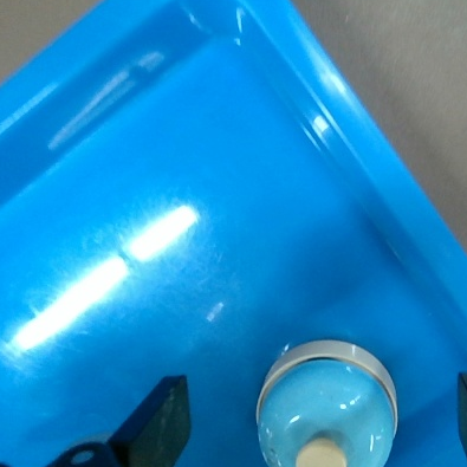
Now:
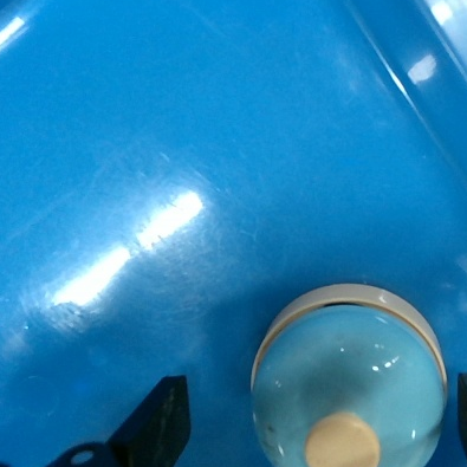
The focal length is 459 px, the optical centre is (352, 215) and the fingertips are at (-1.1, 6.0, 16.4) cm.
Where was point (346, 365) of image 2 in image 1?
[323, 405]
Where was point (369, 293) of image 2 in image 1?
[341, 349]
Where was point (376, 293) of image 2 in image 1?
[347, 349]
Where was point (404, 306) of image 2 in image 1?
[366, 356]
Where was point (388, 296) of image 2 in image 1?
[355, 349]
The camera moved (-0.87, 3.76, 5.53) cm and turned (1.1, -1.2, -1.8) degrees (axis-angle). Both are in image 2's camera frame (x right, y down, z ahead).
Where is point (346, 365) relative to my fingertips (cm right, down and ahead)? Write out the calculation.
Match in image 1: (323, 405)
Lens distortion: small
Corrected for the turn = (323, 405) rotated by (-1.1, 1.2, 1.8) degrees = (326, 414)
Disparity in y = 414 − 365 = 49 px
Pixels from centre = 414 − 215 = 199 px
Depth = (focal length × move down − pixels from centre × move ahead) / disparity = (459 × 3.76 − 199 × 5.53) / 49 = (1725.84 − 1100.47) / 49 = 625.37 / 49 = 12.8 cm
Right of the camera = (x − centre x) × depth / focal length = (346 − 352) × 12.8 / 459 = -0.2 cm
Down from the camera = (y − centre y) × depth / focal length = (365 − 215) × 12.8 / 459 = 4.2 cm
From the fingertips = (right, down, depth) − fingertips = (-0.2, 4.2, 12.8) − (-1.1, 6.0, 16.4) = (0.9, -1.8, -3.6) cm
Between the fingers? no
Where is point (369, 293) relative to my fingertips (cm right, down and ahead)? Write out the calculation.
Match in image 1: (341, 349)
Lens distortion: small
Corrected for the turn = (341, 349) rotated by (-1.1, 1.2, 1.8) degrees = (346, 358)
Disparity in y = 358 − 293 = 65 px
Pixels from centre = 358 − 215 = 143 px
Depth = (focal length × move down − pixels from centre × move ahead) / disparity = (459 × 3.76 − 143 × 5.53) / 65 = (1725.84 − 790.79) / 65 = 935.05 / 65 = 14.4 cm
Right of the camera = (x − centre x) × depth / focal length = (369 − 352) × 14.4 / 459 = 0.5 cm
Down from the camera = (y − centre y) × depth / focal length = (293 − 215) × 14.4 / 459 = 2.4 cm
From the fingertips = (right, down, depth) − fingertips = (0.5, 2.4, 14.4) − (-1.1, 6.0, 16.4) = (1.6, -3.6, -2.0) cm
Between the fingers? no
